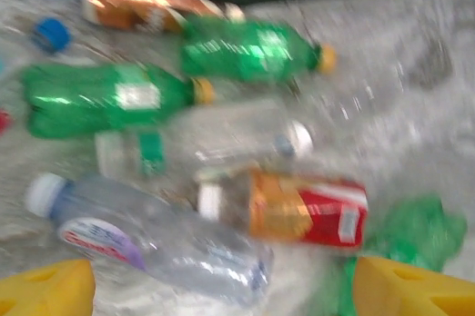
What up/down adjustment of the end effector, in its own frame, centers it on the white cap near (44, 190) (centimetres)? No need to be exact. 7 cm down
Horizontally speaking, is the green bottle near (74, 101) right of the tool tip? no
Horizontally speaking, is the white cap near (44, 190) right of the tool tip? no
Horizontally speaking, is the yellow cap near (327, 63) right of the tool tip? yes
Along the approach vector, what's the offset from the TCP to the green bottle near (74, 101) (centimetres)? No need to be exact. 19 cm
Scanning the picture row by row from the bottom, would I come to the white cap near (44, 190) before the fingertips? no
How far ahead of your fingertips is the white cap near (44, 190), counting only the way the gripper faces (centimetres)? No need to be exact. 14 cm
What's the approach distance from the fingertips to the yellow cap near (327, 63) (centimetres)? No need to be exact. 30 cm
